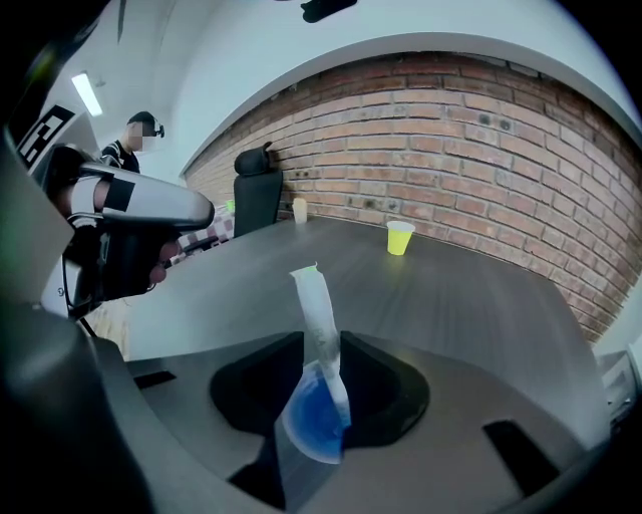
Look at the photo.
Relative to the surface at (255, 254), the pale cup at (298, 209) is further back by 20.3 cm.
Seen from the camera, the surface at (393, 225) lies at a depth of 37.4 cm.
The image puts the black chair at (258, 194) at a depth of 74.5 cm.
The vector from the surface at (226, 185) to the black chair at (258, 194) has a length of 81.8 cm.
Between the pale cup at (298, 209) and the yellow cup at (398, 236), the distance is 42.3 cm.
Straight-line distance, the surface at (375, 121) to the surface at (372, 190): 25.1 cm.
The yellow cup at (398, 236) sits 35.3 cm from the camera.
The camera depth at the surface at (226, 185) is 122.6 cm.
